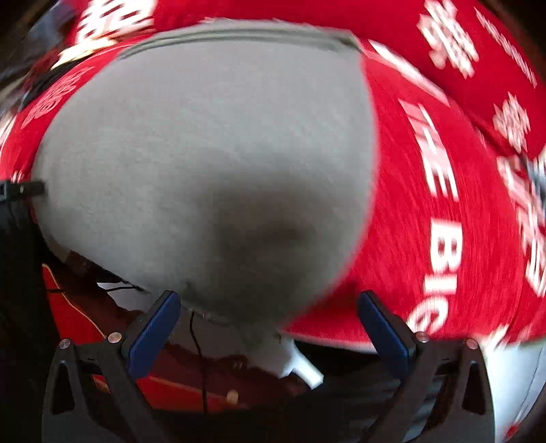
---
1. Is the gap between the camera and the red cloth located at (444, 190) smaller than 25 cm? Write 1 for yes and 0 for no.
1
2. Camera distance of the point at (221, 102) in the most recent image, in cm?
Roughly 13.1 cm
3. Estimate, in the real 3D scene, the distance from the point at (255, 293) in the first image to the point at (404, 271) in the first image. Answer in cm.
Roughly 9.9 cm
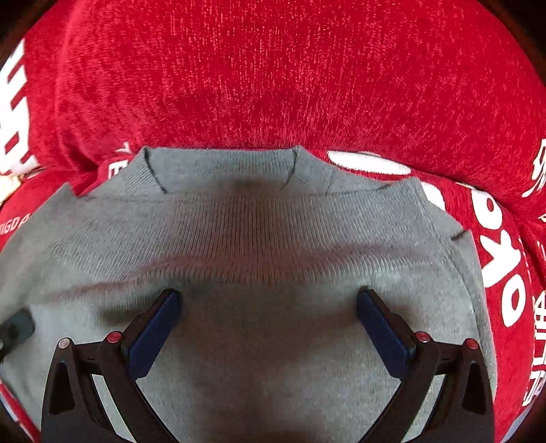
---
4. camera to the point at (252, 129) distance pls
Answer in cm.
Roughly 14.2 cm
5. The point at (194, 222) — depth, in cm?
Roughly 13.4 cm
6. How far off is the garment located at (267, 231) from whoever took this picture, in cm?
Roughly 13.1 cm
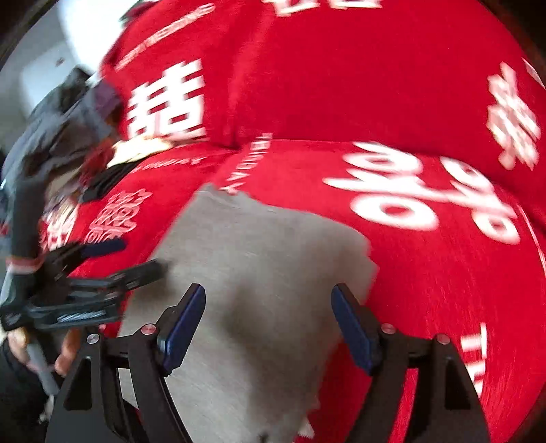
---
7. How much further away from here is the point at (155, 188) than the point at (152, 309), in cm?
Roughly 27.7 cm
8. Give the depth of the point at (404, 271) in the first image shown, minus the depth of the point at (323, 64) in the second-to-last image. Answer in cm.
2.7 cm
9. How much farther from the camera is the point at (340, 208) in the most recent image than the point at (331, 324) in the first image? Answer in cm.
17.6 cm
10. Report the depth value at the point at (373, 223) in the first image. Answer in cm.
Roughly 12.1 cm
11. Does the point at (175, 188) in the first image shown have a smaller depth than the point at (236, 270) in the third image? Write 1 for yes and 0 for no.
1
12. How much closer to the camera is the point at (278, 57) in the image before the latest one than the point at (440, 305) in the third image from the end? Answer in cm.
2.2 cm
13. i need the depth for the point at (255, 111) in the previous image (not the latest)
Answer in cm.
Roughly 12.8 cm
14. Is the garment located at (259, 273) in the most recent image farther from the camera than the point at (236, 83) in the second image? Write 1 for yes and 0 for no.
1
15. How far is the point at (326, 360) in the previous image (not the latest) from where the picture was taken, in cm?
Roughly 9.5 cm
